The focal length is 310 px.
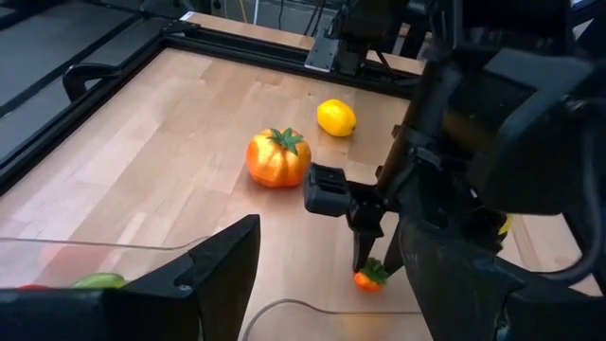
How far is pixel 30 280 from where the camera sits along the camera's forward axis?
0.935 feet

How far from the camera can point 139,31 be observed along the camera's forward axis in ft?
7.796

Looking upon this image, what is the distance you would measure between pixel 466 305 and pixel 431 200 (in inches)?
5.74

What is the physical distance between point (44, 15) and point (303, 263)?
10.237 ft

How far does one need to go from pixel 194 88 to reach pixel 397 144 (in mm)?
399

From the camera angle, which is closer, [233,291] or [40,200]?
[233,291]

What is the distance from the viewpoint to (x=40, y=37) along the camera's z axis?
7.020ft

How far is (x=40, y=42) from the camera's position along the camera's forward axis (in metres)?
2.095

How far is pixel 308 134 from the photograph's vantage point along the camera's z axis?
0.476 metres

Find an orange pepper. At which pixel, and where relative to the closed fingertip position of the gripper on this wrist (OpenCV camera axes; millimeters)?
(276, 157), offset (-45, -38, 252)

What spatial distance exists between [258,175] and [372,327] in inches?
8.18

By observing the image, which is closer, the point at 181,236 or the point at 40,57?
the point at 181,236

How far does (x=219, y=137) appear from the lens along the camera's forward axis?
0.446 metres

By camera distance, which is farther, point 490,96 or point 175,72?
point 175,72

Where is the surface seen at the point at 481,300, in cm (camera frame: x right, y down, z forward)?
(3.7, 2.7, 6.5)

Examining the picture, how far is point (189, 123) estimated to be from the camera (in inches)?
18.00

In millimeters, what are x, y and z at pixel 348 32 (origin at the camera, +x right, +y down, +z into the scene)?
(74, -240, 519)

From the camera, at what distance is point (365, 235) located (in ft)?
0.861

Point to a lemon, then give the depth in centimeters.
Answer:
(337, 117), 45.5 centimeters
